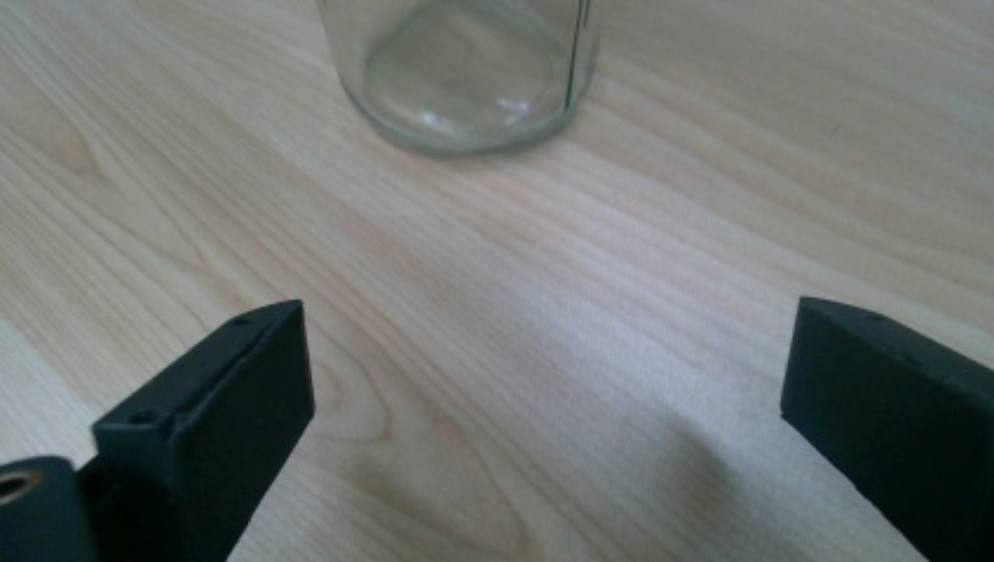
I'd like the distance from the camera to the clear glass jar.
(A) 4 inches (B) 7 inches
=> B
